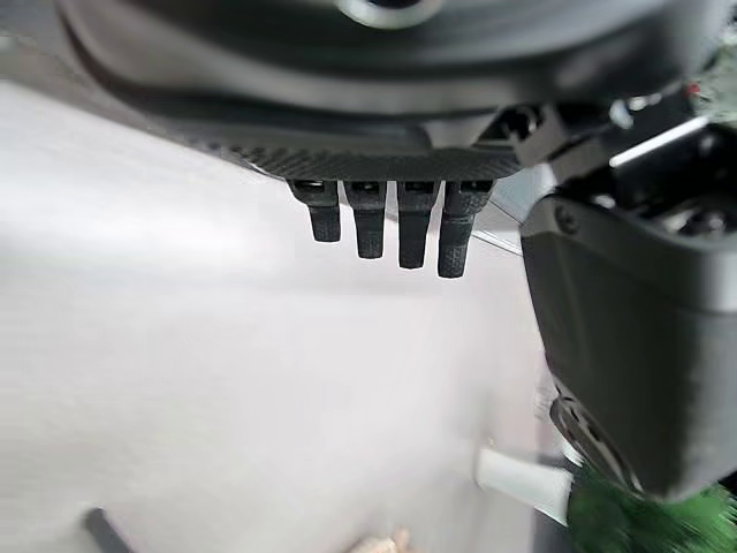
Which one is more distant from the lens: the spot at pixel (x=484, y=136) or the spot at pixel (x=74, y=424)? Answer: spot at pixel (x=74, y=424)
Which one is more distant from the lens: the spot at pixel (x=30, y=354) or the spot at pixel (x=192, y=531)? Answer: spot at pixel (x=192, y=531)
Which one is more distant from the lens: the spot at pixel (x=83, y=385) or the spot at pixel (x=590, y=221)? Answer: spot at pixel (x=83, y=385)
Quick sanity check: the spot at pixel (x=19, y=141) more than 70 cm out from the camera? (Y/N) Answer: N
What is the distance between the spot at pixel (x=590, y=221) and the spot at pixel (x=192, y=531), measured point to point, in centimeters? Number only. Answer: 87.9
